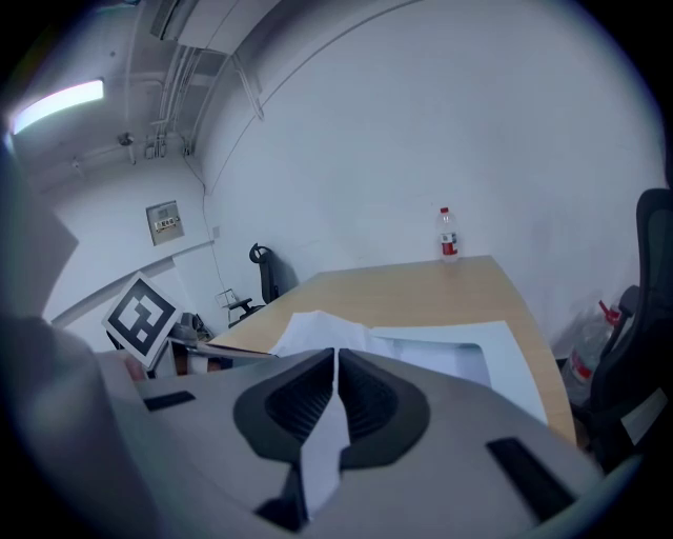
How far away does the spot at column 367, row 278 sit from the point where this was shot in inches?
29.4 inches
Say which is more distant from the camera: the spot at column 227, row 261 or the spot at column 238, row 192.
the spot at column 227, row 261
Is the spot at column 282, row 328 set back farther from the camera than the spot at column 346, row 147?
nope
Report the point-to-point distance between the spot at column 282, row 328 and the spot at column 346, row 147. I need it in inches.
34.5 inches
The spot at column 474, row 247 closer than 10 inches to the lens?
nope
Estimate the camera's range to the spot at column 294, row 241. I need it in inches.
44.5 inches
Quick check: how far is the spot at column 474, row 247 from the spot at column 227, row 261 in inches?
102.1 inches
